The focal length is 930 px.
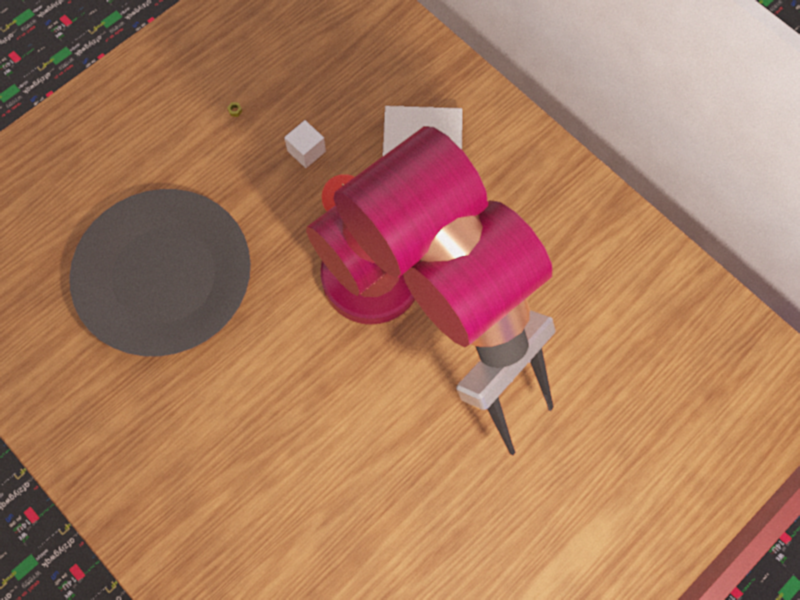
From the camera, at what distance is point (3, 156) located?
4.642 feet

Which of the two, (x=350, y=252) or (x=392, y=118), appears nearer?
(x=350, y=252)

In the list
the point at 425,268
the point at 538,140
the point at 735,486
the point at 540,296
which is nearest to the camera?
the point at 425,268

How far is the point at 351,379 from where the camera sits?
4.254ft

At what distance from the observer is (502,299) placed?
0.959 metres

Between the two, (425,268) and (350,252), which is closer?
(425,268)

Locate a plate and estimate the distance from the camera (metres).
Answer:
(160, 272), 1.346 metres

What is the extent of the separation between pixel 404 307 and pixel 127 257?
0.414 meters

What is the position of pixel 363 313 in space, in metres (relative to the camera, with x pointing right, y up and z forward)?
(-0.051, -0.019, 1.293)

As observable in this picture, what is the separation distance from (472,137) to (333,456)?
0.532 meters

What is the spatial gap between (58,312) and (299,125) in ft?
1.453

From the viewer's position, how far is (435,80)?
1.462m

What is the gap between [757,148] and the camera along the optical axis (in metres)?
1.314

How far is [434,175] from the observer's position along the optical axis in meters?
0.921

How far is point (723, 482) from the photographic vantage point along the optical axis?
1.249 meters

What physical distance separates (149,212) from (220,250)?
123 mm

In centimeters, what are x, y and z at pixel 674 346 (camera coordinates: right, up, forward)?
(38.9, -6.6, 131.4)

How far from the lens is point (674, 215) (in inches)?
63.09
